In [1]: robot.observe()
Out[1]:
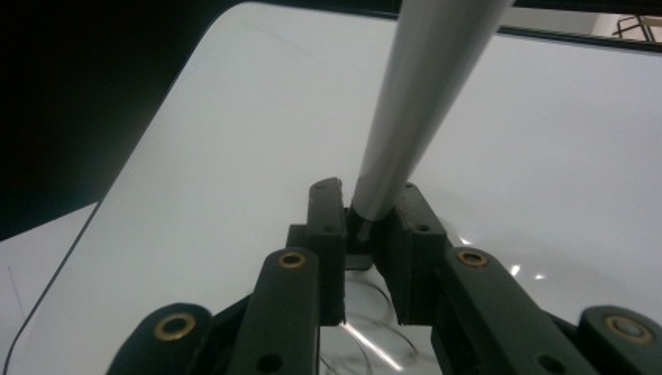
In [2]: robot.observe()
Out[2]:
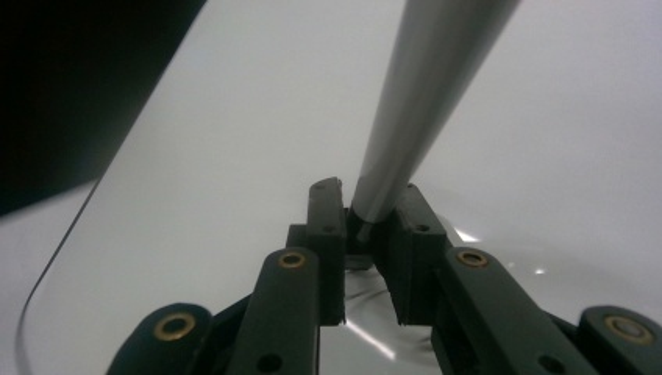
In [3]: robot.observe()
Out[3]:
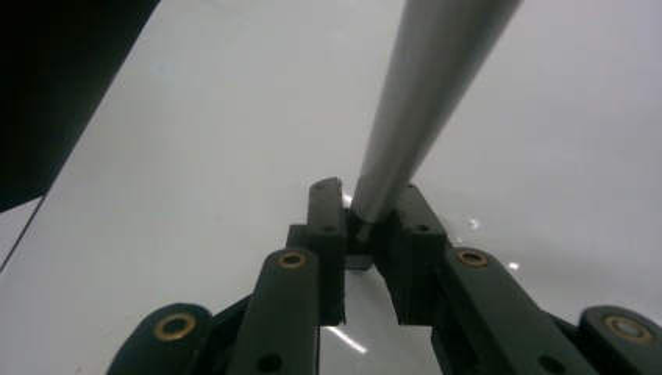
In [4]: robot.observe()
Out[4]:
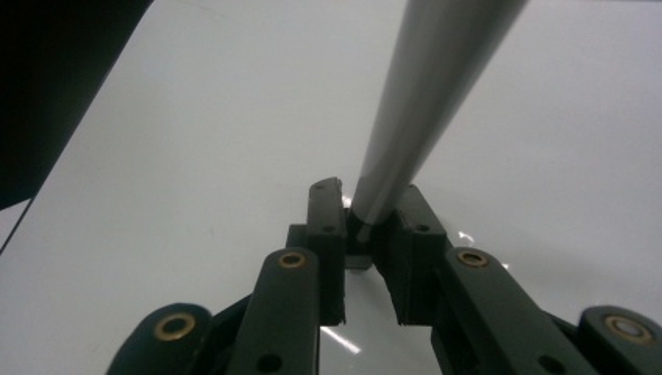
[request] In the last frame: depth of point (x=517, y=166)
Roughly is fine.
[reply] 0.18 metres
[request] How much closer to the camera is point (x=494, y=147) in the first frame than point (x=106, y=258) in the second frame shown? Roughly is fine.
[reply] 0.04 metres
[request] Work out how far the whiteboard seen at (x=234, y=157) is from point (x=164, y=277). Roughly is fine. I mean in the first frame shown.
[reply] 0.08 metres
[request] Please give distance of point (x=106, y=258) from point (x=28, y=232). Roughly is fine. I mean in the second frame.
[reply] 0.23 metres
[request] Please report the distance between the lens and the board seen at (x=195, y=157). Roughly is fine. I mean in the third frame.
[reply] 0.22 metres
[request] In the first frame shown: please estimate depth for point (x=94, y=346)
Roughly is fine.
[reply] 0.19 metres
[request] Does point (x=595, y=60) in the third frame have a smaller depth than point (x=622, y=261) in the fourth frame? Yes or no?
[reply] no
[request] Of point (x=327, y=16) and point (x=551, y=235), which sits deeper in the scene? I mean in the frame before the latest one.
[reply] point (x=327, y=16)
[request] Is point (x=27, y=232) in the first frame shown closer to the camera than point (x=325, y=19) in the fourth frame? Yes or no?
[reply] no
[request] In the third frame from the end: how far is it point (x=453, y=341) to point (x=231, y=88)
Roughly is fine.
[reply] 0.20 metres
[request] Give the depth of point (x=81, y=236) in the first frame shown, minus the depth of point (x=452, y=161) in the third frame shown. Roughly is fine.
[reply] 0.04 metres
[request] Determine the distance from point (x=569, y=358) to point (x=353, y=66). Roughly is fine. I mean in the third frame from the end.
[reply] 0.18 metres
